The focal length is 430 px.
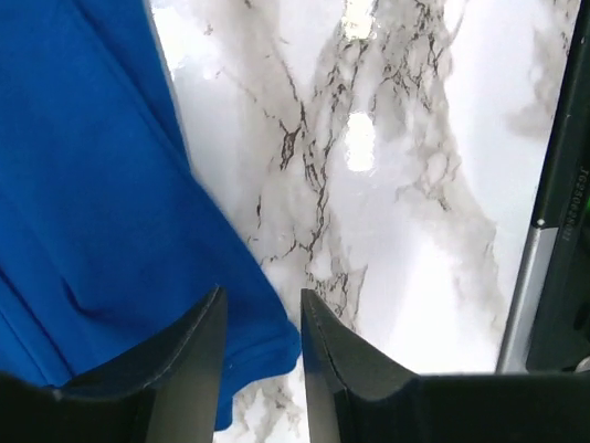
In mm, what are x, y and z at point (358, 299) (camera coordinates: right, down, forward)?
(28, 35, 193)

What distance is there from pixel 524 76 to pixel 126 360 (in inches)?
6.27

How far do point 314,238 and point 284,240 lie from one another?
0.040 ft

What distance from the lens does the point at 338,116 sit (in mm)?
157

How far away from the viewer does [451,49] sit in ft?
0.50

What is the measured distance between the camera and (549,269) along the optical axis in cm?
19.8

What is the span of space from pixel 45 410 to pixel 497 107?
0.17 meters

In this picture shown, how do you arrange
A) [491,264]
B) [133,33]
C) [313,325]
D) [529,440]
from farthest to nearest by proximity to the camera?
[491,264], [133,33], [313,325], [529,440]

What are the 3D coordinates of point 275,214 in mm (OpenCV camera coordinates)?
(-8, -2, 171)

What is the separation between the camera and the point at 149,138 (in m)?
0.15

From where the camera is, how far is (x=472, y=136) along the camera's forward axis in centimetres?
16.6

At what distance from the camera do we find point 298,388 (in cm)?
21.1

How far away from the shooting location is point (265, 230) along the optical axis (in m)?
0.17

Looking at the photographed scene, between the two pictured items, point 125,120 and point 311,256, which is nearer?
point 125,120

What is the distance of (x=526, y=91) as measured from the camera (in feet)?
0.53

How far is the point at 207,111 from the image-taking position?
151 millimetres

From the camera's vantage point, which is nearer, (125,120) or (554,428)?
(554,428)

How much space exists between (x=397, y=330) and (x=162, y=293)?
0.11 metres

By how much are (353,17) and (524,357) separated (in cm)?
18.4

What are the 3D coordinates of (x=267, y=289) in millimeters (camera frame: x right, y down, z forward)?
(-12, 29, 182)

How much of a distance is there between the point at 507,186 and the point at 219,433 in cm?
18.2

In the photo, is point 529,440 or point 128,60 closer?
point 529,440

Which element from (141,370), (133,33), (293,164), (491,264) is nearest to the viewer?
(141,370)
